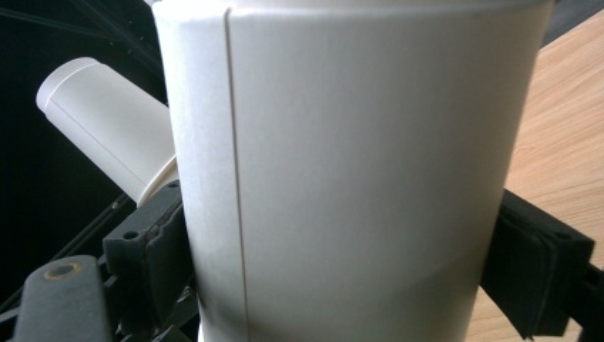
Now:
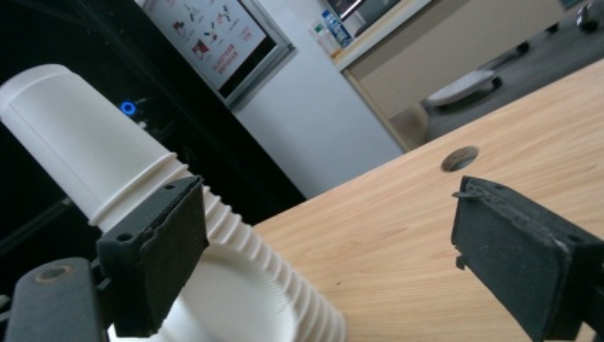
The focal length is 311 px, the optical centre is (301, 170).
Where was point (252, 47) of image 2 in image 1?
hidden
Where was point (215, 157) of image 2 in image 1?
hidden
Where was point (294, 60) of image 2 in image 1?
hidden
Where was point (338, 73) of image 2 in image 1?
hidden
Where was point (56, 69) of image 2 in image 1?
[86, 61]
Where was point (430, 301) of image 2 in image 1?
hidden
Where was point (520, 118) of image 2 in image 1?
[571, 50]
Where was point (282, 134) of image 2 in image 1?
hidden
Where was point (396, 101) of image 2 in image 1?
hidden
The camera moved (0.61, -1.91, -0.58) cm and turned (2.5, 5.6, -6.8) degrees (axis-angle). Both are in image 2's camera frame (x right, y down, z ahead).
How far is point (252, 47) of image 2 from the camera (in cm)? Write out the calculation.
In image 1: hidden, so can't triangulate
Depth by eye ≈ 161.4 cm
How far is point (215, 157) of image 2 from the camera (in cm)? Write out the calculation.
In image 1: hidden, so can't triangulate
Depth by eye ≈ 167.4 cm
